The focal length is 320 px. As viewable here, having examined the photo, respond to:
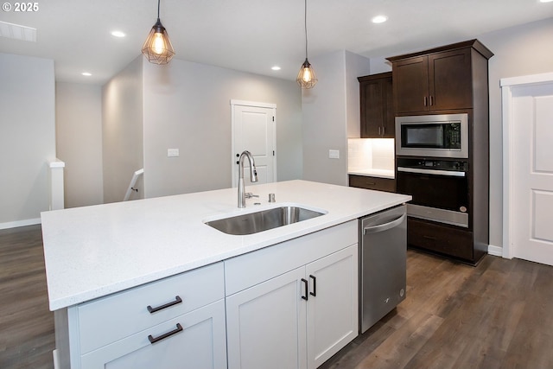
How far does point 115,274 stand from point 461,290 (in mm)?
2887

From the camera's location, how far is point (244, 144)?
560 cm

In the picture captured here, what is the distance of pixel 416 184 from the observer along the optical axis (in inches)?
146

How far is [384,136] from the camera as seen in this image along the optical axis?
4328 millimetres

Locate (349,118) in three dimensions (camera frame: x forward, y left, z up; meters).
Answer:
(4.42, -1.02, 0.92)

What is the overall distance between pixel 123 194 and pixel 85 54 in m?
2.27

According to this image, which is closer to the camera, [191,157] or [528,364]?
[528,364]

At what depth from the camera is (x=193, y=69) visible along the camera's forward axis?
492 centimetres

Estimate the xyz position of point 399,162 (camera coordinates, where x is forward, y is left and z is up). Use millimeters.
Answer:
(3842, -1500, 274)

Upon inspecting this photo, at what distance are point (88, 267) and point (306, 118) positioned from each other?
419cm

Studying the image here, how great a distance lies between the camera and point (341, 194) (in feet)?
8.11

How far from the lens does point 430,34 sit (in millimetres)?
3740

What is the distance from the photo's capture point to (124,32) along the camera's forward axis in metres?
3.61

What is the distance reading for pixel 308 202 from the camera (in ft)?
7.12

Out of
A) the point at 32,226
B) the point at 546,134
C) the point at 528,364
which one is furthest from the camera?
the point at 32,226

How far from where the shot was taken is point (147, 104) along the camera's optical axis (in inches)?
177

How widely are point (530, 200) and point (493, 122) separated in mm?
944

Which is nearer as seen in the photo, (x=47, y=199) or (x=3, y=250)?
(x=3, y=250)

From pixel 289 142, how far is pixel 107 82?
12.7ft

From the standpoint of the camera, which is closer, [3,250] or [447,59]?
[447,59]

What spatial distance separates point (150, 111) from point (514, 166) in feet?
15.2

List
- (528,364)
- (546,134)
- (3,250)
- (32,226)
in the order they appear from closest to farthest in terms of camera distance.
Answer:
(528,364), (546,134), (3,250), (32,226)

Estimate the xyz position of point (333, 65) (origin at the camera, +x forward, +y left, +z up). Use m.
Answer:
(4.47, -0.80, 1.69)
